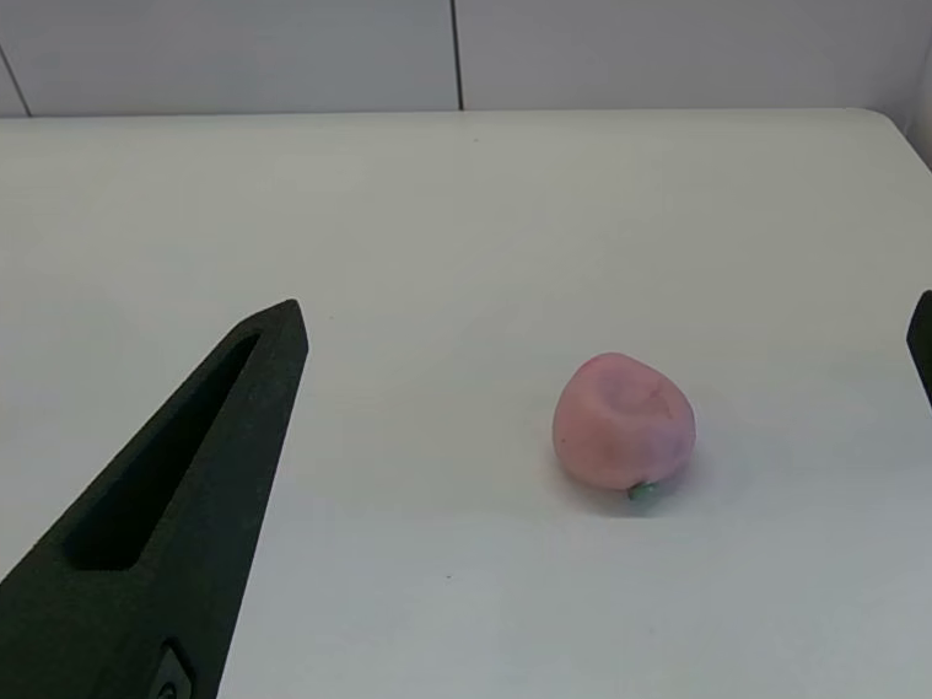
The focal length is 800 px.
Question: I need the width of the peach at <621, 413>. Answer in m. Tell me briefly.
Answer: 0.058 metres

